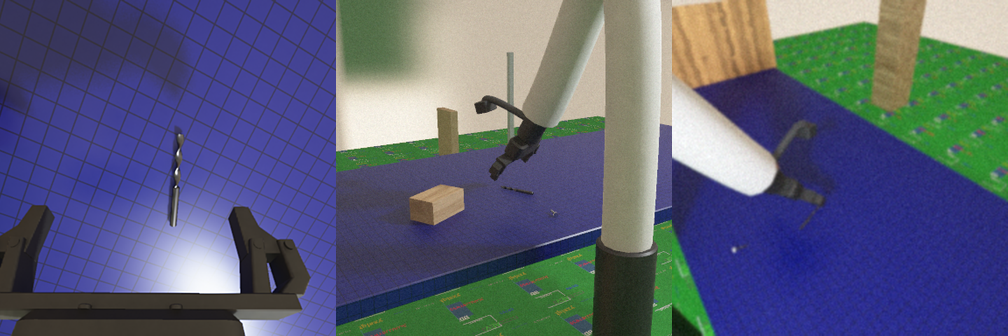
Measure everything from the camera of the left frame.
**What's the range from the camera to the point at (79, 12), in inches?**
5.5

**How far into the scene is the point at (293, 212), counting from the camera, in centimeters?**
19.9

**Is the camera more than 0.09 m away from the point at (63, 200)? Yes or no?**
Yes

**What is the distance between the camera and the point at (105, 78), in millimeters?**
151

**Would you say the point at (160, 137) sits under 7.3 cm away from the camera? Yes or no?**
No

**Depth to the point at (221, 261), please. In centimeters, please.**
20.1

